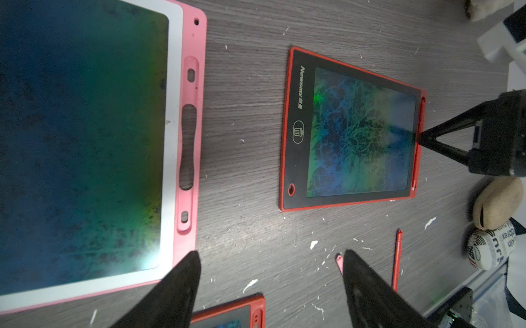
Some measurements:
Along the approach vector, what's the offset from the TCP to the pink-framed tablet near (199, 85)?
approximately 8.2 centimeters
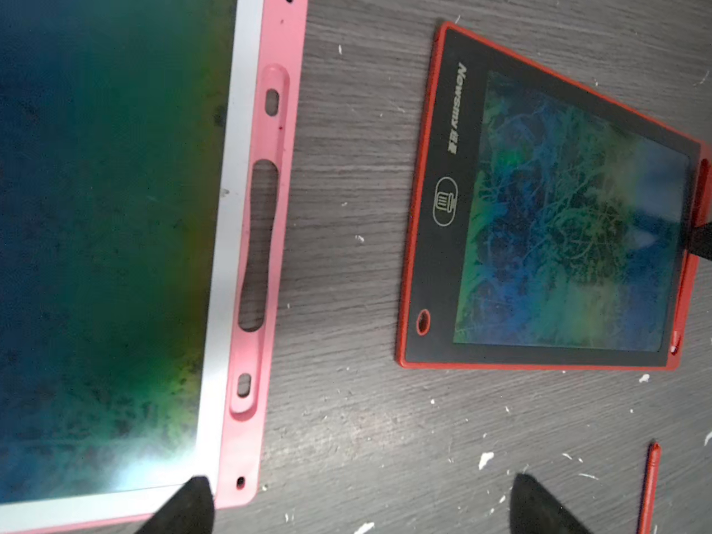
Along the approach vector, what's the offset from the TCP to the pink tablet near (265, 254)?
approximately 7.2 centimeters
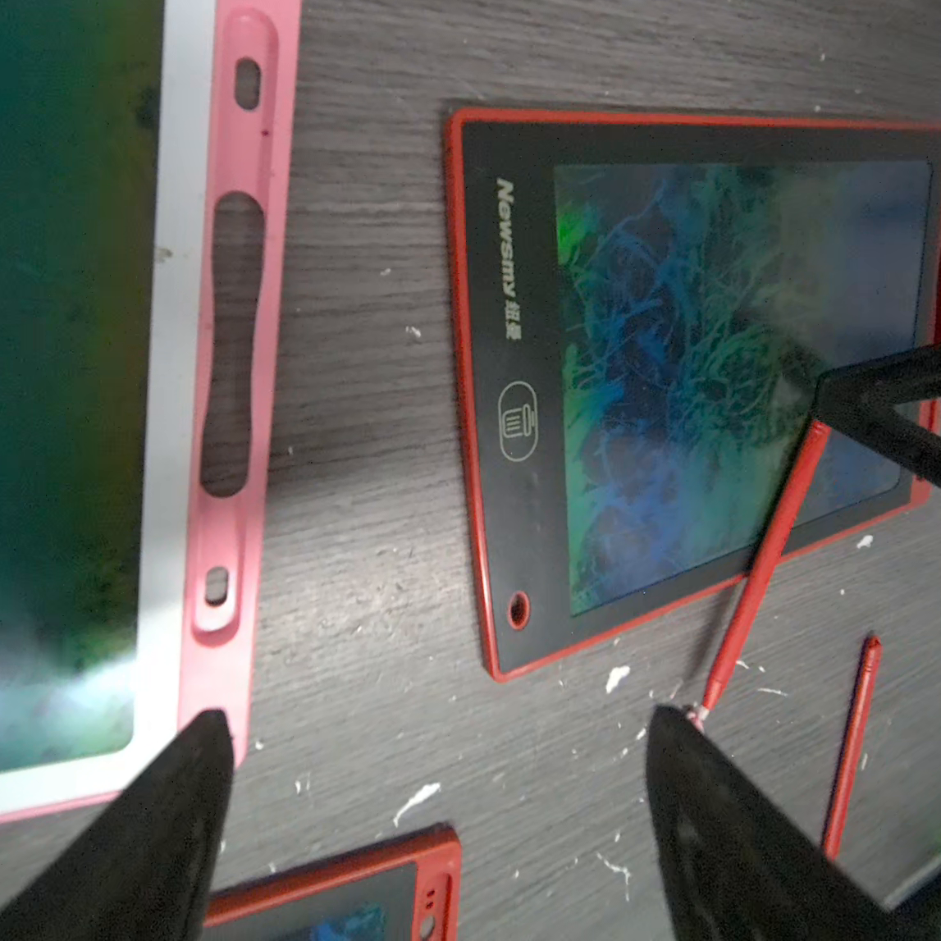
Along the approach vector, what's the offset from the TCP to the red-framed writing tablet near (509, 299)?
approximately 7.6 centimeters
